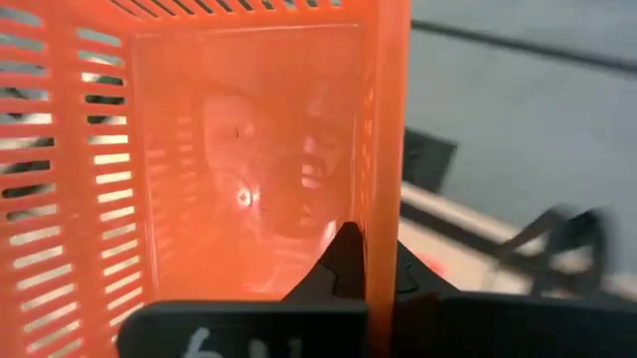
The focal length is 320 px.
is the spot at pixel (475, 56) closer than 3.3 feet to the camera
Return JSON.
Answer: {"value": false}
is the spot at pixel (502, 97) closer than 2 feet to the camera
Return JSON.
Answer: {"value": false}
is the spot at pixel (171, 119) closer than 1.2 feet to the camera
Return JSON.
Answer: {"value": true}
is the spot at pixel (499, 169) closer than 9 feet to the camera
Return JSON.
Answer: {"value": true}
